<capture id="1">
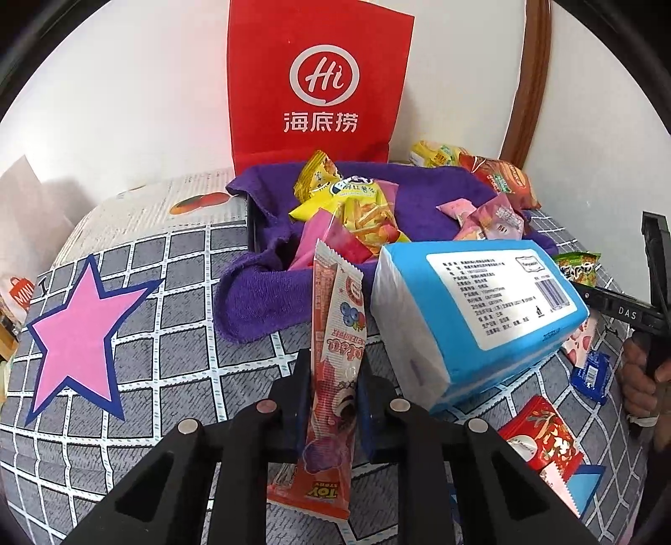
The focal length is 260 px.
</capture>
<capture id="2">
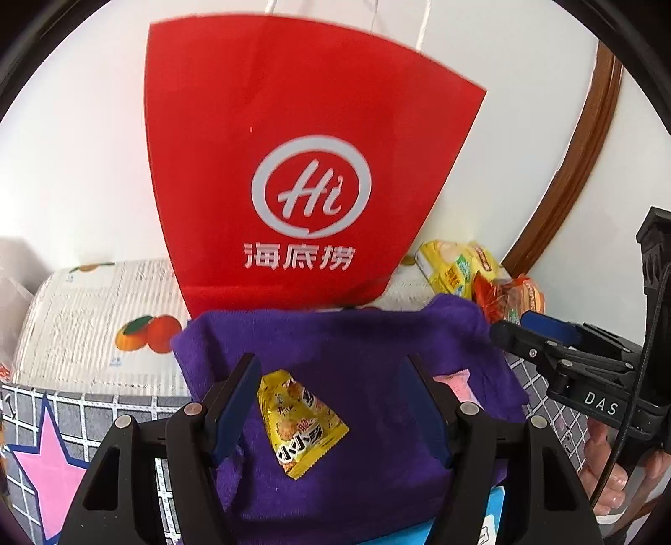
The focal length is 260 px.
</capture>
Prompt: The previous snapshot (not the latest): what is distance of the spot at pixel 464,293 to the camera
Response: 11.7 cm

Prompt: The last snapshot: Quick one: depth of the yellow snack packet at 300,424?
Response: 16.6 cm

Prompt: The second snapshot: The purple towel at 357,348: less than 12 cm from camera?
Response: no

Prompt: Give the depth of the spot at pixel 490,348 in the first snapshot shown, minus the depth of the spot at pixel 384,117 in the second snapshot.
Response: -3.5 cm

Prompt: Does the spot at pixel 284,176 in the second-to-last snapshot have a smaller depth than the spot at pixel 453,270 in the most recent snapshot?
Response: yes

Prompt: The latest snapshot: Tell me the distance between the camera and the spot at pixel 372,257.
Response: 23.9 cm

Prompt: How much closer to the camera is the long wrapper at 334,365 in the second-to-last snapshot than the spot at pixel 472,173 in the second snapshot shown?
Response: 24.1 cm

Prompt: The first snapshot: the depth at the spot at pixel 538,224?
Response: 34.3 cm

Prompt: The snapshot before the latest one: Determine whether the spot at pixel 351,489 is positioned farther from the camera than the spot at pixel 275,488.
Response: yes

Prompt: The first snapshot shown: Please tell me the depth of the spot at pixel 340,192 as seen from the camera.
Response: 16.5 cm

